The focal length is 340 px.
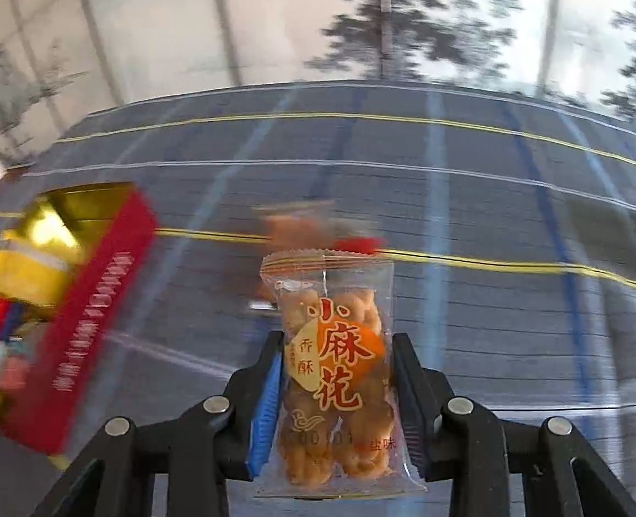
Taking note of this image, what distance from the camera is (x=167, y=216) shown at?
11.85 inches

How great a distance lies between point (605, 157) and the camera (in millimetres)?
296

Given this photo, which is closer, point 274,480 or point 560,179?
point 274,480

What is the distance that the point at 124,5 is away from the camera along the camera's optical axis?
0.748m

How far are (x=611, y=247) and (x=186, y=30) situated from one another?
3.844 ft

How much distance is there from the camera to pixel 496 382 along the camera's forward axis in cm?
16.6

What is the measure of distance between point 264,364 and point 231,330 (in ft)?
0.412

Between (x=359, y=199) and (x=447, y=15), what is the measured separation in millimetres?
775

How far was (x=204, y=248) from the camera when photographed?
26.6cm

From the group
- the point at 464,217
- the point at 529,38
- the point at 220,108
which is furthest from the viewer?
the point at 529,38

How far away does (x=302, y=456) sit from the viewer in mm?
89

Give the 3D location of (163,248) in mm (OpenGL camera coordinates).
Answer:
(-134, 8, -273)

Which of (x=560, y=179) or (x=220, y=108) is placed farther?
(x=220, y=108)

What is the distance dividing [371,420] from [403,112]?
0.384 m

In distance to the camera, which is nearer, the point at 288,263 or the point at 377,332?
the point at 377,332

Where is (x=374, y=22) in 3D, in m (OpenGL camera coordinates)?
(0.142, 0.628, -0.736)

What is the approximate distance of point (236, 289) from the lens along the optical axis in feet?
0.770

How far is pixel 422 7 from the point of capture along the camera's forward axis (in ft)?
2.213

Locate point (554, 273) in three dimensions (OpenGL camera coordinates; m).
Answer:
(0.174, -0.012, -0.206)

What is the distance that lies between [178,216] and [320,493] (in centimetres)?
27.5

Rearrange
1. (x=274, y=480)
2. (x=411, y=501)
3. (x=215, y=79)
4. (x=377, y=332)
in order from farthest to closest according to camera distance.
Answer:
(x=215, y=79), (x=411, y=501), (x=377, y=332), (x=274, y=480)

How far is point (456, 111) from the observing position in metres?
0.382

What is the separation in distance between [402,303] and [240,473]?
6.52 inches
